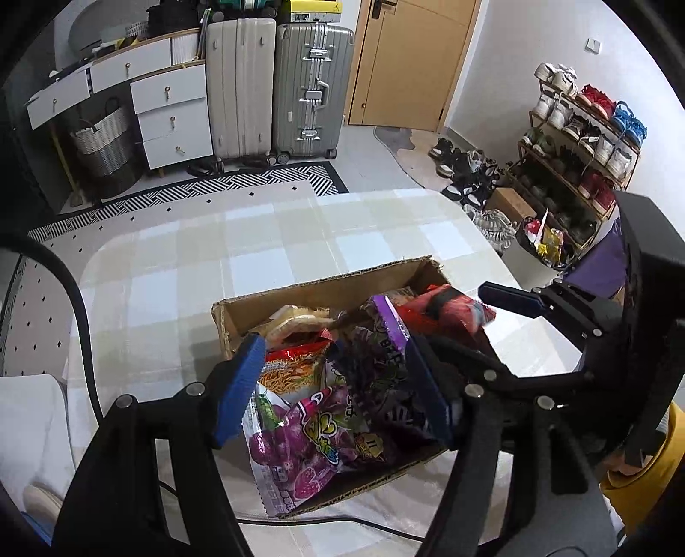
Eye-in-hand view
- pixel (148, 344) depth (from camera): 282 mm
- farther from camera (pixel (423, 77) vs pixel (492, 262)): pixel (423, 77)
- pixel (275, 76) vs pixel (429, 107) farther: pixel (429, 107)
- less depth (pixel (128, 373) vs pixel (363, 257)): pixel (128, 373)
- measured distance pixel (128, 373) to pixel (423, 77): 2673 mm
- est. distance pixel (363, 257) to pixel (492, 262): 284 mm
